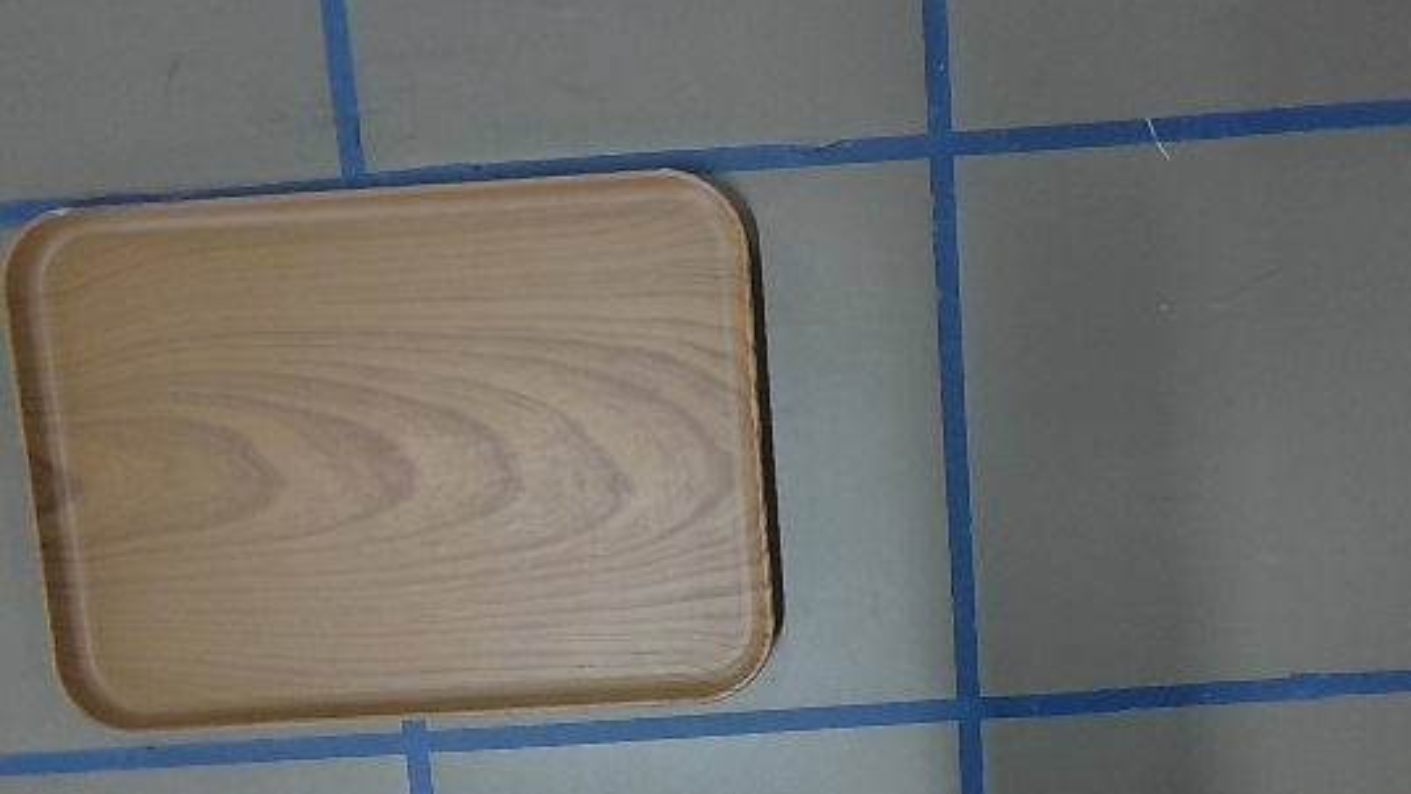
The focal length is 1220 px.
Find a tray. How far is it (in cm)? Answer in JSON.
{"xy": [405, 448], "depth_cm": 51.2}
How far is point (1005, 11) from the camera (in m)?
0.49
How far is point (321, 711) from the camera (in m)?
0.53
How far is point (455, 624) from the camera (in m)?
0.52
